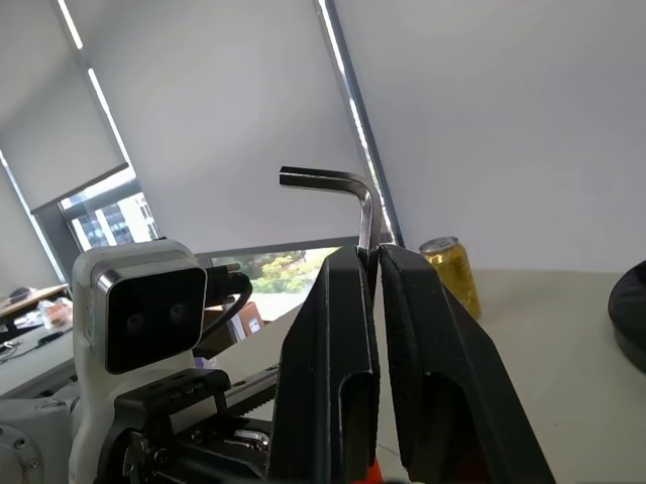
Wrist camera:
Q1. farther from camera: the spot at (612, 293) or the loose hex key near (338, 182)?
A1. The spot at (612, 293)

Q2. Checking: how far is the spot at (177, 433) from my camera right now? Round it.
A2. Around 14 centimeters

Q3. Of the spot at (178, 252) and the spot at (619, 68), which lies nearer to the camera?
A3. The spot at (178, 252)

Q4. Which has more distance from the camera: the spot at (192, 431) or the spot at (511, 64)?
A4. The spot at (511, 64)

